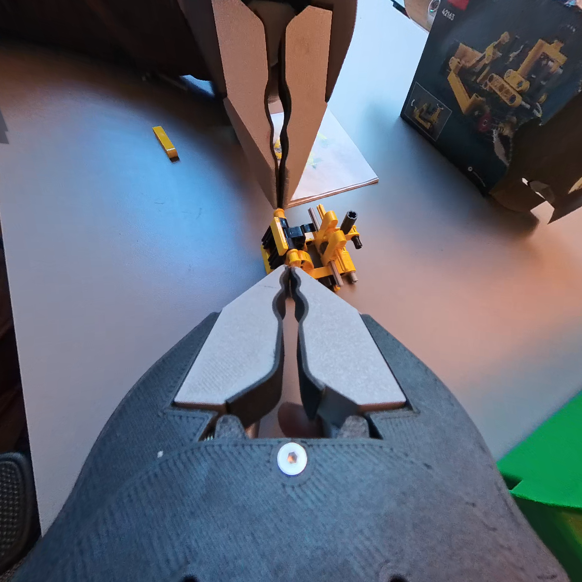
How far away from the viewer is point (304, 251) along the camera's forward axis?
0.153 m

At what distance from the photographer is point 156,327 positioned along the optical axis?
0.159 metres

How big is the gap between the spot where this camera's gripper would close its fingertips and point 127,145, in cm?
20.2

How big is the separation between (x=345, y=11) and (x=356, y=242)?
0.404 ft

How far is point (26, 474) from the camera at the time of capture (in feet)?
0.531

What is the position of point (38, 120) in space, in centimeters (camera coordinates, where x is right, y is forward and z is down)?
(-22.9, 22.2, -15.5)

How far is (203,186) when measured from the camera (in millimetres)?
212

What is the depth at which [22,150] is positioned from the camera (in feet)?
0.677

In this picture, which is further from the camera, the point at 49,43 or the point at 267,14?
the point at 49,43

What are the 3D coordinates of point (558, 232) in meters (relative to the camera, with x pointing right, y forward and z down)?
(0.258, 0.235, -0.056)

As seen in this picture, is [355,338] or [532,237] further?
[532,237]

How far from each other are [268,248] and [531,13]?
0.762 feet

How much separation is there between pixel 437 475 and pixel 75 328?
0.639 feet

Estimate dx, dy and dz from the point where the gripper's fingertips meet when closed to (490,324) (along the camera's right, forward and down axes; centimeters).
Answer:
(15.3, 3.4, 3.9)

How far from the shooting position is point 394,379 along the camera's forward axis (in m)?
0.071

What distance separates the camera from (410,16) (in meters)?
0.278

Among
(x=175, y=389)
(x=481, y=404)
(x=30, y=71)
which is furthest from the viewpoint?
(x=30, y=71)

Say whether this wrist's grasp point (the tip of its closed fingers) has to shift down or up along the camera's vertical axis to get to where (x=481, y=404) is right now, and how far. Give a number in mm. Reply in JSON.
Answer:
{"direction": "down", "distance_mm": 89}

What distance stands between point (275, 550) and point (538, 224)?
1.085 feet

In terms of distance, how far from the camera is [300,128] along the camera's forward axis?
144mm

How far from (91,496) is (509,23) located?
1.061 ft

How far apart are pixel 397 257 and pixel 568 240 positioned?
178mm

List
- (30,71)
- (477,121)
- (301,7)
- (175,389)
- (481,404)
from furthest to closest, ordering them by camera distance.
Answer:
(30,71) > (477,121) > (481,404) > (301,7) > (175,389)

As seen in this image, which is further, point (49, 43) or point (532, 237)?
point (49, 43)

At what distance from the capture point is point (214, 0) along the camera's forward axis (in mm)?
121

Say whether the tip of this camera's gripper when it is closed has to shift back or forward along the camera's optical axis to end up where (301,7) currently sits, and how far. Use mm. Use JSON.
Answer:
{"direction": "back", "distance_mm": 21}

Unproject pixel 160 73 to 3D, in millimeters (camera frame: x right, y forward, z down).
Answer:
(-135, 254, -227)
